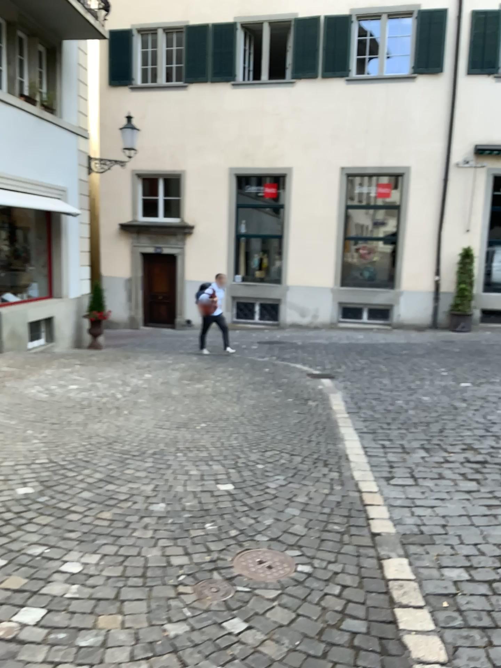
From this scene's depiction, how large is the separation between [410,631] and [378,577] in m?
0.40

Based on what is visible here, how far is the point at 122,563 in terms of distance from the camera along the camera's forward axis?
2.64 m

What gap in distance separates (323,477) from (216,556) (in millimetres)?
1360

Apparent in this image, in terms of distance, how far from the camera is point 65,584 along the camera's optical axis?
2445mm

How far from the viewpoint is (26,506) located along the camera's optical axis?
3240 millimetres

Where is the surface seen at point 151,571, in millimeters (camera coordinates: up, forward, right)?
(-1103, 2580, -462)

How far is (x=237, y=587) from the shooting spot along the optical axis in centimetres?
249

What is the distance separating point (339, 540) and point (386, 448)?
175 cm

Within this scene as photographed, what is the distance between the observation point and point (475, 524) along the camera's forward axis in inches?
124

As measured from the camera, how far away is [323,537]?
3.01 meters

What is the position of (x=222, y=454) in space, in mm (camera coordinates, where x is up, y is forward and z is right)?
(-958, 4395, -234)

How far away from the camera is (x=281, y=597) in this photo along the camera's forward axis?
95.6 inches

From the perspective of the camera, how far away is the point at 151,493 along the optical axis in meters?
3.53

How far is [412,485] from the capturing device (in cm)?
379

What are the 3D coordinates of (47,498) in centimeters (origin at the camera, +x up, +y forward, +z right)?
(-100, 337, -123)
